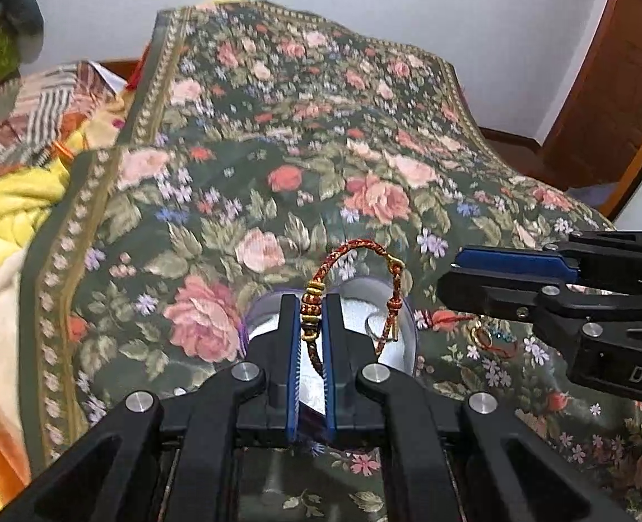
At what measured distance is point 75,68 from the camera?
64.2 centimetres

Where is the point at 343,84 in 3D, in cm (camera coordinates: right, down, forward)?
(4.4, -33.6, 59.8)

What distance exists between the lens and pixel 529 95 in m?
1.720

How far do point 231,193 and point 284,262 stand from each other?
76 millimetres

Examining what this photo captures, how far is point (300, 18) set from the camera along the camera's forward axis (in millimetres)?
673

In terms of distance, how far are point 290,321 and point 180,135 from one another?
393mm

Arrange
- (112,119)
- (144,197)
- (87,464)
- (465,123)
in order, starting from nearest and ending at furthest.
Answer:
(87,464) < (144,197) < (112,119) < (465,123)

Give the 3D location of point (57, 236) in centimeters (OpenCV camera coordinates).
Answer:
(-20.8, -1.2, 21.5)

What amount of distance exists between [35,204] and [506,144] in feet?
7.946

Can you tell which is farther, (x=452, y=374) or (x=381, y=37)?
(x=381, y=37)

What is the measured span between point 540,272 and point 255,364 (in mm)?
125

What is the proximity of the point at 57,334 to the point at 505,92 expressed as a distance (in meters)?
2.261

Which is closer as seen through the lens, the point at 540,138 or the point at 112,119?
the point at 112,119

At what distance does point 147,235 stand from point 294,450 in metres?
0.174

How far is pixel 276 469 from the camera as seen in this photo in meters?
0.155

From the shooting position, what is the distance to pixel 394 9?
4.044 feet

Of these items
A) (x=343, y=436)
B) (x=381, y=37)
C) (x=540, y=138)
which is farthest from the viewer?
(x=540, y=138)

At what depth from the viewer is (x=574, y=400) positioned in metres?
0.210

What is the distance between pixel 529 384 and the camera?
222 mm

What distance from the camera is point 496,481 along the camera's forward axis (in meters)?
0.049

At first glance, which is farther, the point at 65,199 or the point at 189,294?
the point at 65,199

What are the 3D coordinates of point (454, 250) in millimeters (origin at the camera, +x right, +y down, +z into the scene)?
(111, -6, 272)

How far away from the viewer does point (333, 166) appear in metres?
0.294
